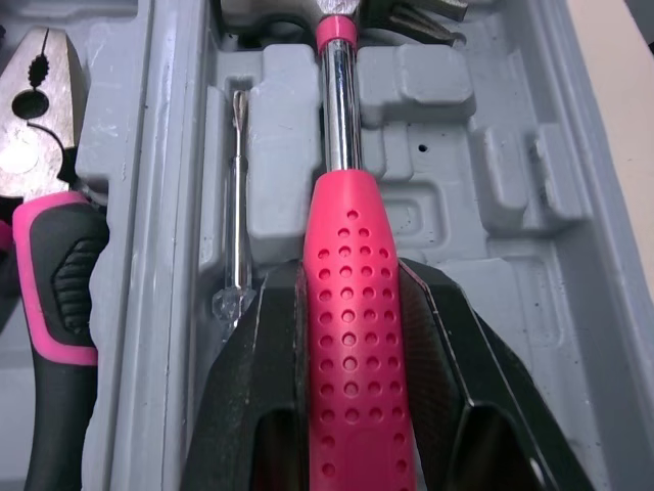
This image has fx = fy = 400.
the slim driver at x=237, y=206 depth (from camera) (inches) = 4.1
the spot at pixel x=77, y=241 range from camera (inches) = 4.0
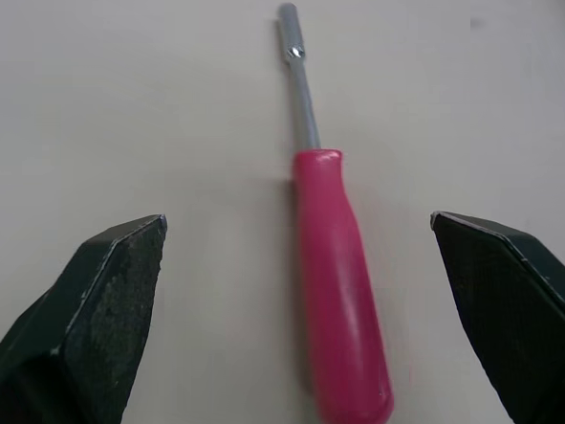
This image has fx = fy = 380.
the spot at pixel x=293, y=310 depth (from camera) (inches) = 4.5
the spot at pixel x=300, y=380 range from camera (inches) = 4.2
